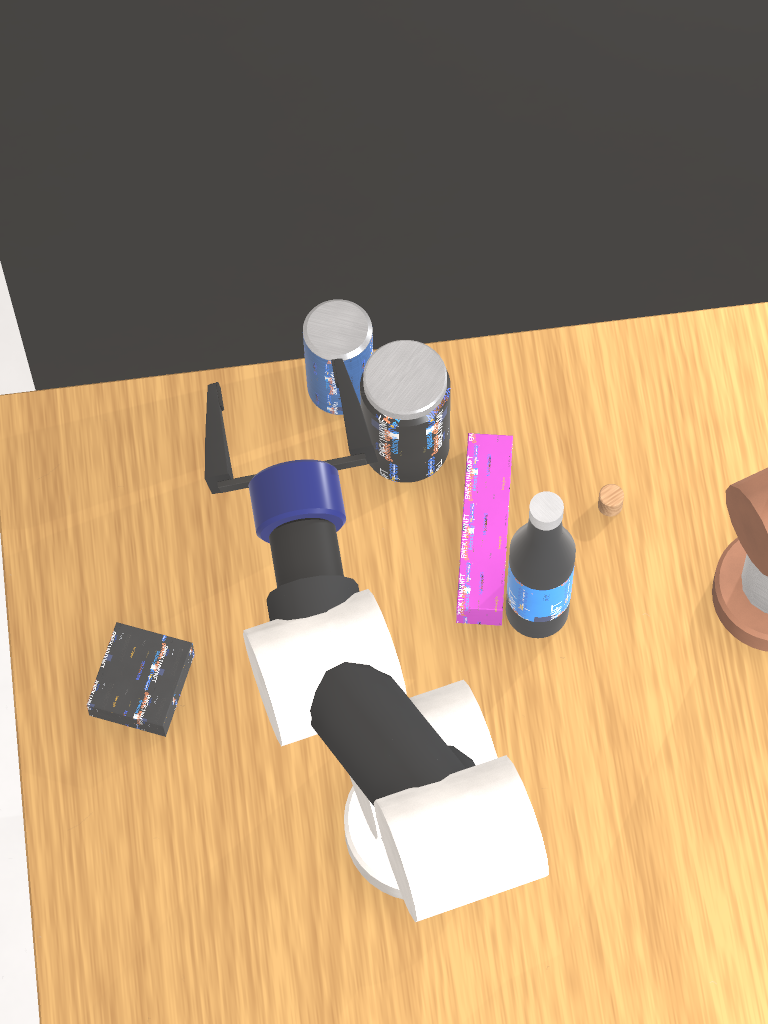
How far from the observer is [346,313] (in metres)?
2.693

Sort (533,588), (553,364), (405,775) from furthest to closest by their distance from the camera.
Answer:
1. (553,364)
2. (533,588)
3. (405,775)

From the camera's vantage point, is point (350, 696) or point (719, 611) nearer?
point (350, 696)

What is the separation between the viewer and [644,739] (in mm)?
2639

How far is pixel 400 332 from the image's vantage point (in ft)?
11.612

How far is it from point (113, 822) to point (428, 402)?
48.3 cm

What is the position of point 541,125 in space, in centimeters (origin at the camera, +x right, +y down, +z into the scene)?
(17.4, -42.8, 314.5)

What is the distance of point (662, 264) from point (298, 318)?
0.449m

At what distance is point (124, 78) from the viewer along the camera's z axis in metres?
2.957

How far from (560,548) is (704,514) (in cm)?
25.0

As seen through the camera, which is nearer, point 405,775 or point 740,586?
point 405,775

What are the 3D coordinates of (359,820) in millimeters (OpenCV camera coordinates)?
(-22, 279, 2573)

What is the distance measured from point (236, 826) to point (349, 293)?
39.22 inches

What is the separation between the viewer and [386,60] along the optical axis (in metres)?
2.989

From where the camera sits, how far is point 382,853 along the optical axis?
100.79 inches

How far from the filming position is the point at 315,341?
8.795 ft

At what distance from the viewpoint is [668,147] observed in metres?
3.222
